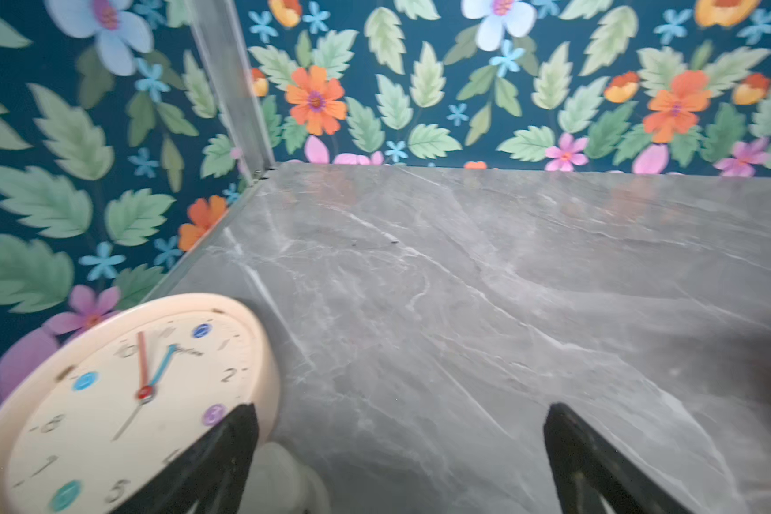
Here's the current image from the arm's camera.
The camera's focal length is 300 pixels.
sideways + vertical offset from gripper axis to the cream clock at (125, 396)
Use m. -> The gripper should go 0.162 metres to the left and 0.059 metres down.
